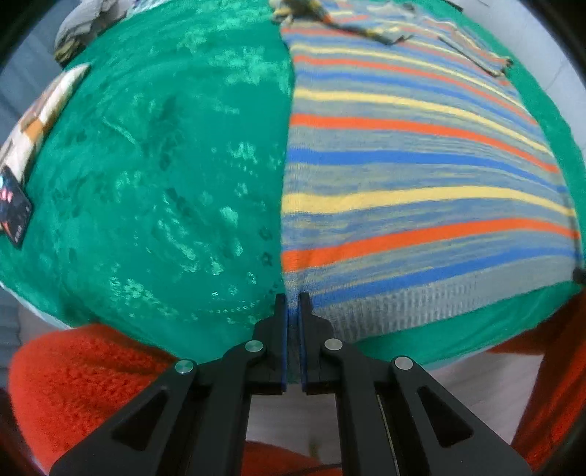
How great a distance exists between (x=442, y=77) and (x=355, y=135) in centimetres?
13.4

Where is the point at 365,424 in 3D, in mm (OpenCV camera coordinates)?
(17, 40, 36)

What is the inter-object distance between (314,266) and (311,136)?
0.073 metres

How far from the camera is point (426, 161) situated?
114 mm

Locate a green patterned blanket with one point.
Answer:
[154,175]

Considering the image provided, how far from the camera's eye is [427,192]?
0.371 ft

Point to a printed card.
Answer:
[17, 212]

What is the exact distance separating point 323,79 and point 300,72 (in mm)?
18

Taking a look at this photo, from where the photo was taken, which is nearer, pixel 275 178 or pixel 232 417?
pixel 232 417

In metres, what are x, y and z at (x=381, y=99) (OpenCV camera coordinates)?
(0.062, -0.095, 0.120)

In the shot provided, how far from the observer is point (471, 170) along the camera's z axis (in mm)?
112

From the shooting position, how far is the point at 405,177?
0.374ft

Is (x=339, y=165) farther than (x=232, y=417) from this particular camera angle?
Yes

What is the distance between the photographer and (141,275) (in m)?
0.124

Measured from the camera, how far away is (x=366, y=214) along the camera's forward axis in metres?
0.115

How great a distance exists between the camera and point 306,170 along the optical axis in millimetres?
116

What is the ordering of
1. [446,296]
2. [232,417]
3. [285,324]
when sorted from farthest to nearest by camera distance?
[446,296] → [285,324] → [232,417]

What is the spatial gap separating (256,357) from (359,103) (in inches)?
5.80

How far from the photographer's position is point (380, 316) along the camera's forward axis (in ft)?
0.357
